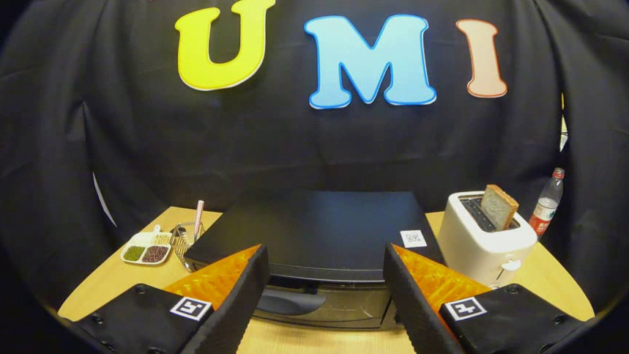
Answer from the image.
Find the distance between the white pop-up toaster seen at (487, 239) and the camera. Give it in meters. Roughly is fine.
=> 0.27 m
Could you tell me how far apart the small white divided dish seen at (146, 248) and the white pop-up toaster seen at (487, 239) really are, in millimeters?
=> 752 mm
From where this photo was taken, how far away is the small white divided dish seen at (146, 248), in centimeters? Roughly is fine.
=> 48 cm
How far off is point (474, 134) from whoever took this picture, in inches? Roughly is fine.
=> 23 in
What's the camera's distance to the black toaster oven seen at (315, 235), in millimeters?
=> 319 mm
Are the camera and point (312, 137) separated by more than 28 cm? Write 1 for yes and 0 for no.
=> 1
